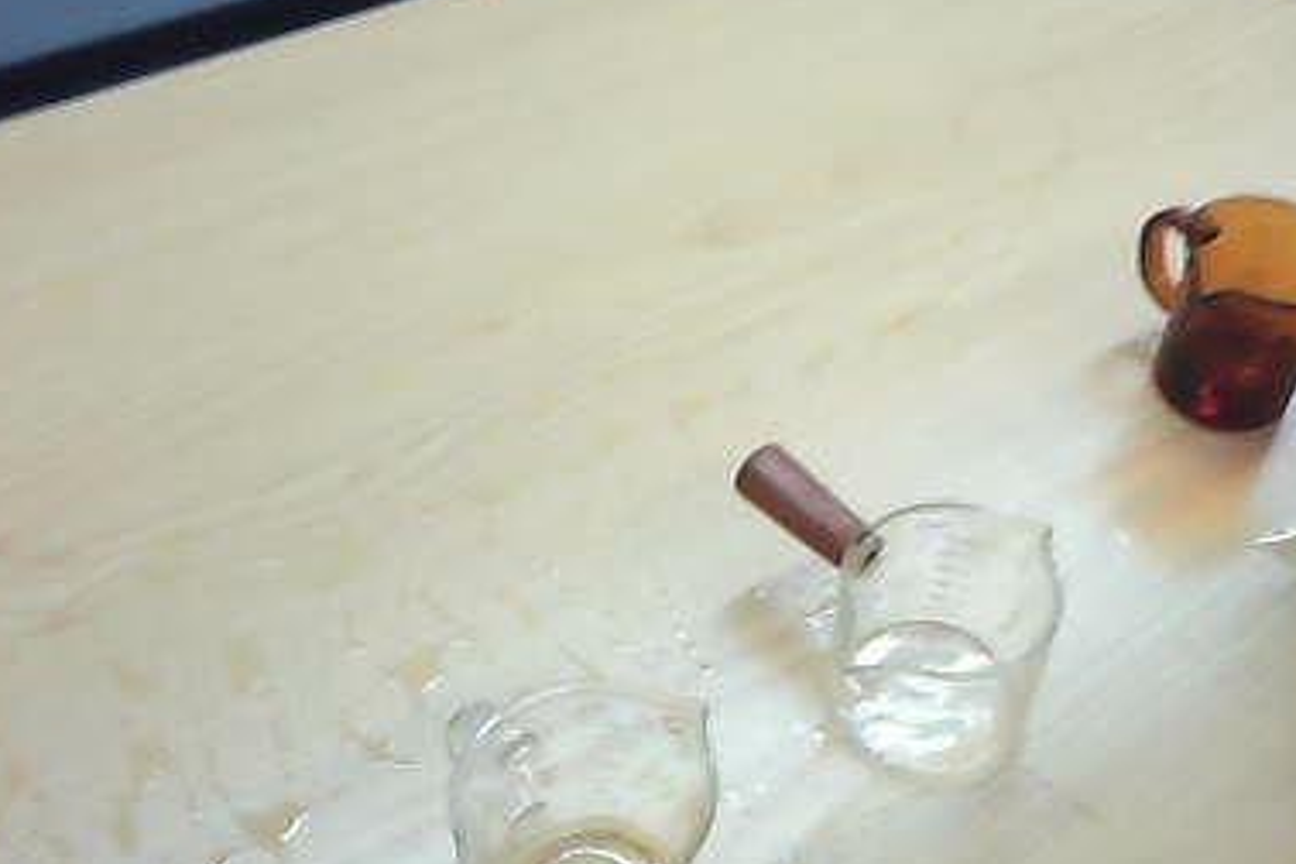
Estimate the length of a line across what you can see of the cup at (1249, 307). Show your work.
Real size ≈ 7.9 cm
Edge pixels: (1249, 197), (1249, 426)
Size in pixels = 426 - 197 = 229 px
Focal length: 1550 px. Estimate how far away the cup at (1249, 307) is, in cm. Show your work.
Depth = focal length × real size / size in pixels = 1550 × 7.9 / 229 = 53.5 cm
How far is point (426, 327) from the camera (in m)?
0.535
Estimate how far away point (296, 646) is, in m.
0.444
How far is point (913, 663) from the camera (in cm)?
46.2
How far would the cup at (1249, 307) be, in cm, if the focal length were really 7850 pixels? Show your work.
Depth = focal length × real size / size in pixels = 7850 × 7.9 / 229 = 270.8 cm
